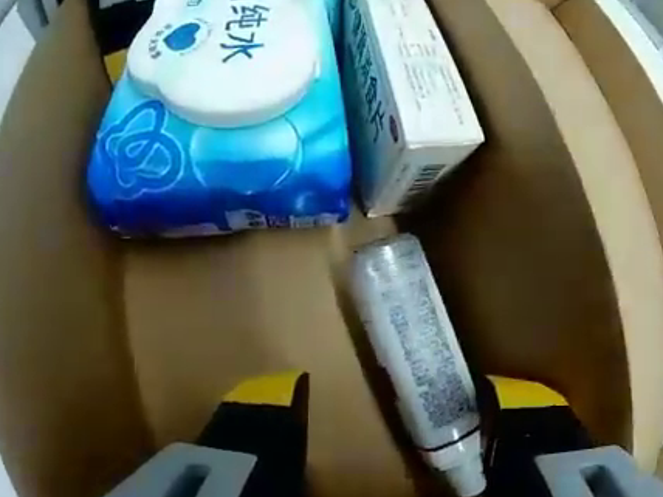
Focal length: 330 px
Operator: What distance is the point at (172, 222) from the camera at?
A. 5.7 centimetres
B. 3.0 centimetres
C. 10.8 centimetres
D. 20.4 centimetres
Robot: C.
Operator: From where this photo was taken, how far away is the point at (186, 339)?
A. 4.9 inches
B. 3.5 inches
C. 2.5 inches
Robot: A.
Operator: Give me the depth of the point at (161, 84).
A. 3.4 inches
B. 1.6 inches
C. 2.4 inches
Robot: A.
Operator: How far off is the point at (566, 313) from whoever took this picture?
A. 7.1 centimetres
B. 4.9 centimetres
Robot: A.
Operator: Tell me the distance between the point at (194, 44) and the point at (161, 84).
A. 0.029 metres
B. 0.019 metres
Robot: B.
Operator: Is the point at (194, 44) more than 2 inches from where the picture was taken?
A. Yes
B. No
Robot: A.
